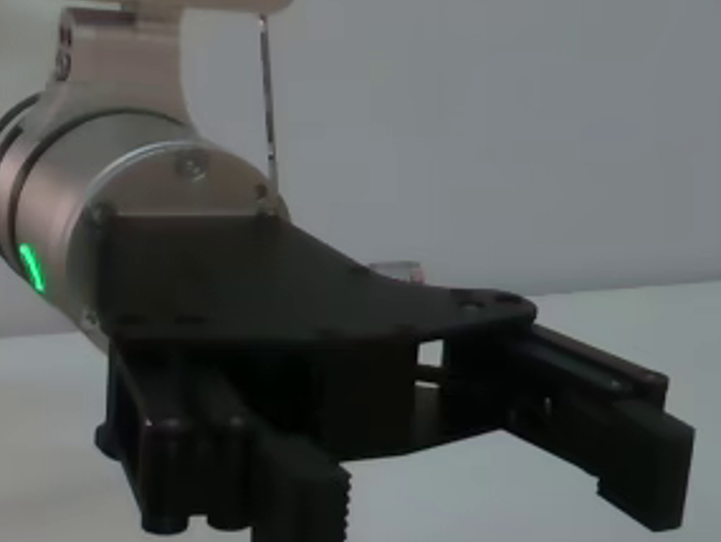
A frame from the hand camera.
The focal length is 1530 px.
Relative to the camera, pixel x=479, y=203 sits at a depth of 860 mm.
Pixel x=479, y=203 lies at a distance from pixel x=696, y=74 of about 144 mm.
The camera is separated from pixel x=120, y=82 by 384 mm.
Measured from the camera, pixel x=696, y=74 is 854 mm away.
